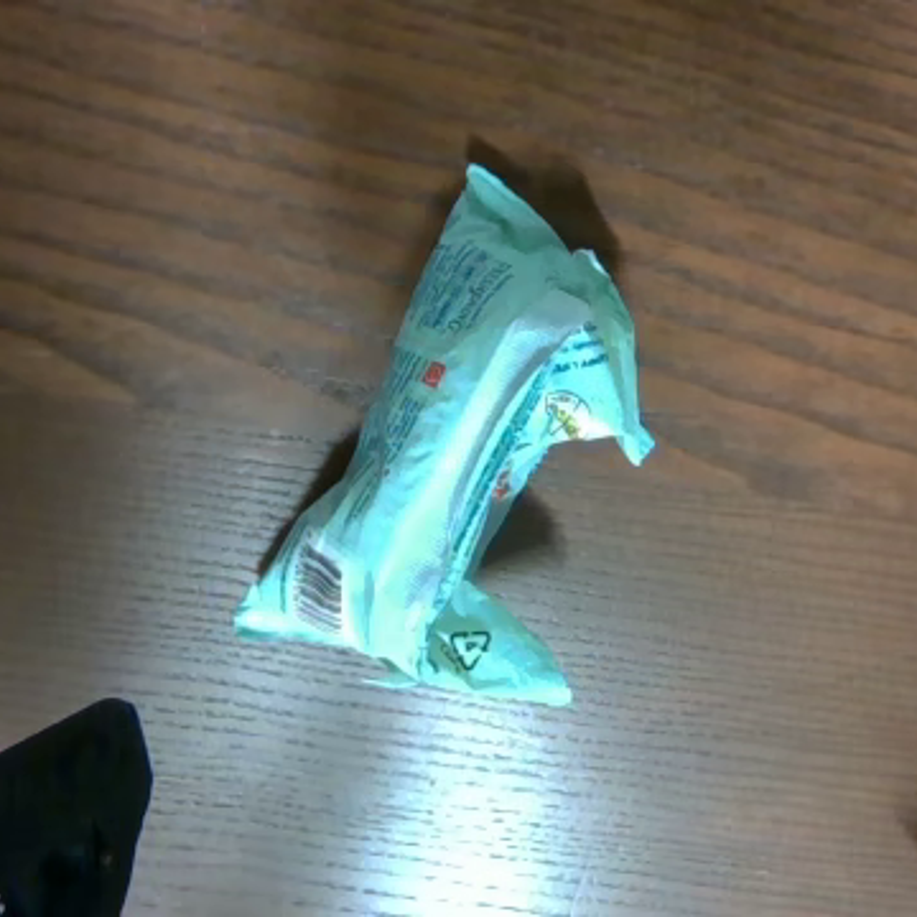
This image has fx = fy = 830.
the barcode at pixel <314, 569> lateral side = left
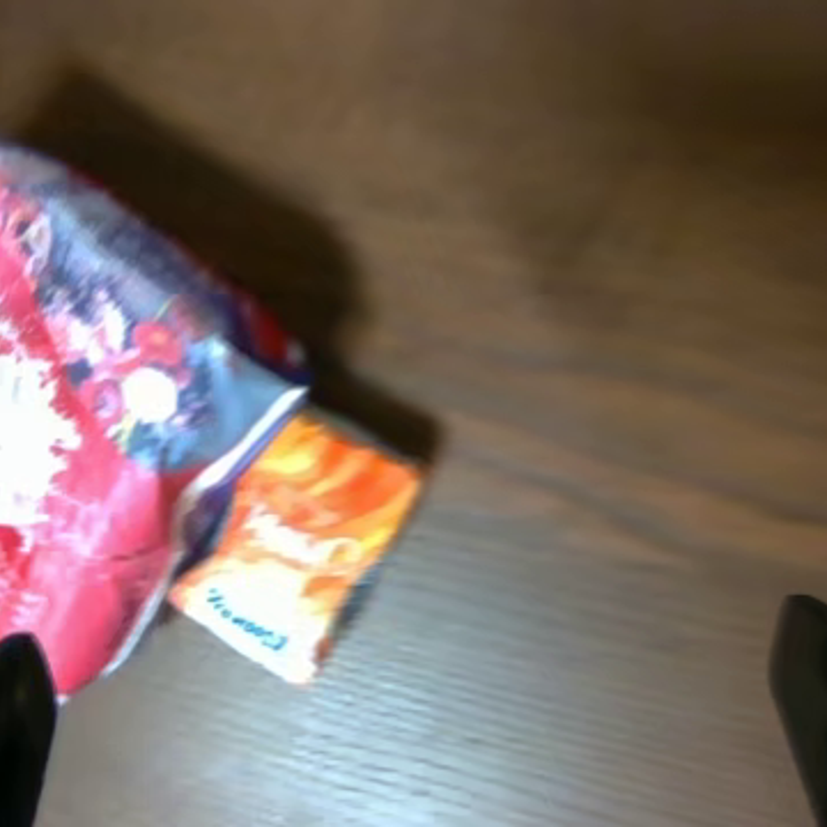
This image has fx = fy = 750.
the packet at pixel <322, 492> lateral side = left
